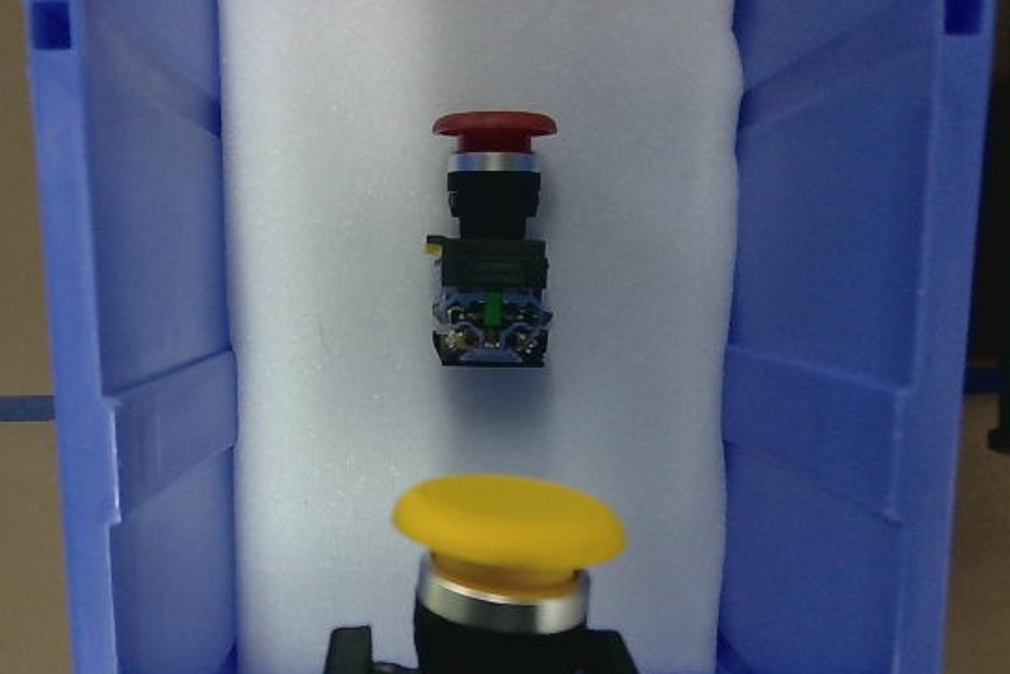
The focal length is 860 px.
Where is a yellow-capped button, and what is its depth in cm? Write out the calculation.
Position in the image: (500, 531)
Edges: (395, 521), (624, 546)
Size in pixels = √((624 - 395)² + (546 - 521)²) = 230 px
Actual size ≈ 3.9 cm
Depth = focal length · actual size / size in pixels = 860 · 3.9 / 230 = 14.6 cm
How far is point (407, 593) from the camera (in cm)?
30.6
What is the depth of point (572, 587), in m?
0.140
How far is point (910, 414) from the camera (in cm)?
18.9
